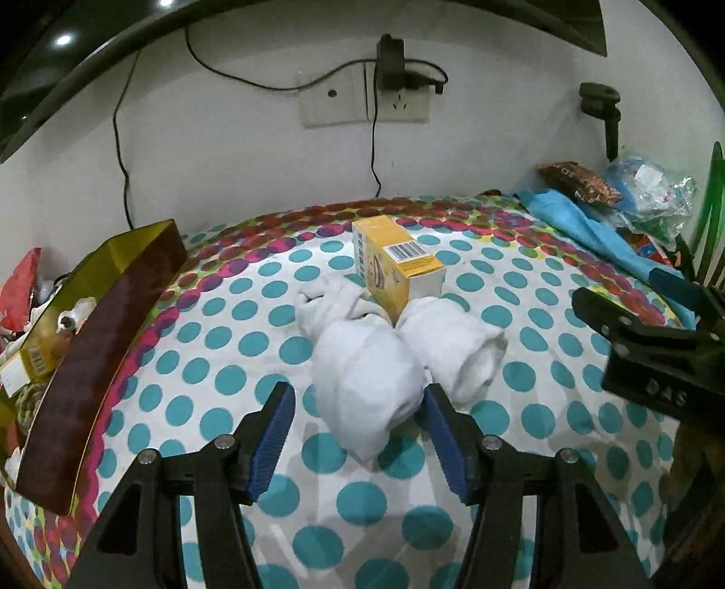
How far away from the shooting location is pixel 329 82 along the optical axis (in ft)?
0.844

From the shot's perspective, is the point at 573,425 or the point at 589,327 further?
the point at 589,327

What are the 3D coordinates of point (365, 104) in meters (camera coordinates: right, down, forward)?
(0.010, -0.267, 0.284)

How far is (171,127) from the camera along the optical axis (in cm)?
25.2

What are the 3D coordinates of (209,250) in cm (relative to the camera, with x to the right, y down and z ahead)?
(-18.7, -7.8, 30.9)

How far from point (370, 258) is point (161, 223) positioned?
266 millimetres

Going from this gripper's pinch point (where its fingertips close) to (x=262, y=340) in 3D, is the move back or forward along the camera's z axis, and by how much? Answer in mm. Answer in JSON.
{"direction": "forward", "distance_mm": 67}

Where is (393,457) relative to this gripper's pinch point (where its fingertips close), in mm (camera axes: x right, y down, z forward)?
(19, 41, 1)

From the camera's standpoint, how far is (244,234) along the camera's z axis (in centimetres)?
33.0

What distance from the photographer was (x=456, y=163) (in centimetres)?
35.8

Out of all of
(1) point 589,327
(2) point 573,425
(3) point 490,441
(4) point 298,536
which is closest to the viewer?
(3) point 490,441

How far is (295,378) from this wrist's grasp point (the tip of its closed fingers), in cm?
5.8

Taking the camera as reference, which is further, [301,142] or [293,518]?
[301,142]

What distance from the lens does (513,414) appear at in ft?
0.461

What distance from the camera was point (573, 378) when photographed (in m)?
0.149

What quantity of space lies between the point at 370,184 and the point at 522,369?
31.8cm

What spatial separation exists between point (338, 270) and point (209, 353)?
135 millimetres

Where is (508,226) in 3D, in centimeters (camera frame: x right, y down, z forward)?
(19.4, -11.1, 30.9)

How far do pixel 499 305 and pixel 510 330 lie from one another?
2.7cm

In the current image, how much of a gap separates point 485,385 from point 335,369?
0.102m

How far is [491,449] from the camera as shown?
0.070 meters

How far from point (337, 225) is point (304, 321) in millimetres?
182

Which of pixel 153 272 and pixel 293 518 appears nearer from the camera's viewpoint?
pixel 293 518

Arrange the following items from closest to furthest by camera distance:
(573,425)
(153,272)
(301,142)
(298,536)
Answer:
(298,536) < (573,425) < (153,272) < (301,142)

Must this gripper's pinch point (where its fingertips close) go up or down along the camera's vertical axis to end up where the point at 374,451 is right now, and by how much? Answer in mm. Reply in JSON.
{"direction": "down", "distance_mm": 25}

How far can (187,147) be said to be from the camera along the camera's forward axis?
0.918 feet

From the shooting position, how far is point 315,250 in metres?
0.283
